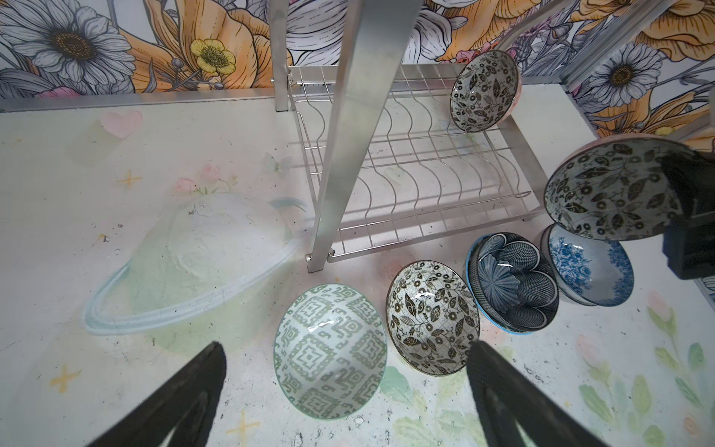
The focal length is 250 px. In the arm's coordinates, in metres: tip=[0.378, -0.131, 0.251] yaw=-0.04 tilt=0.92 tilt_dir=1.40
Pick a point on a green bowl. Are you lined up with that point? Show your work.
Green bowl: at (328, 349)
Spot straight below the gripper: (313, 349)
Offset right in the image ≈ 0.018 m
Offset up in the image ≈ 0.000 m
Image right, in the arm's axes = (cos(yaw), sin(yaw)) = (cos(-0.04), sin(-0.04)) = (0.999, -0.040)
Image up, in the arm's axes = (-sin(yaw), cos(yaw)) = (0.040, 0.999)
Move = offset right × image right + offset up × image up = 0.018 × (0.999, -0.040) + 0.000 × (0.040, 0.999) = (0.018, -0.001) m
New position = tip + move = (0.378, -0.131) + (0.018, -0.001) = (0.396, -0.132) m
Distance to move = √(0.018² + (-0.001)²) = 0.018 m
Lined up (within 0.02 m)? 0.018 < 0.02, so yes
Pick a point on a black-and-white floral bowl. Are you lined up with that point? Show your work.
Black-and-white floral bowl: at (432, 317)
Spot straight below the gripper: (313, 349)
Offset right in the image ≈ 0.158 m
Offset up in the image ≈ 0.033 m
Image right, in the arm's axes = (cos(yaw), sin(yaw)) = (cos(-0.04), sin(-0.04)) = (0.999, -0.040)
Image up, in the arm's axes = (-sin(yaw), cos(yaw)) = (0.040, 0.999)
Move = offset right × image right + offset up × image up = 0.158 × (0.999, -0.040) + 0.033 × (0.040, 0.999) = (0.159, 0.027) m
New position = tip + move = (0.378, -0.131) + (0.159, 0.027) = (0.537, -0.104) m
Distance to move = √(0.159² + 0.027²) = 0.161 m
Lined up (within 0.02 m)? 0.161 ≥ 0.02, so no
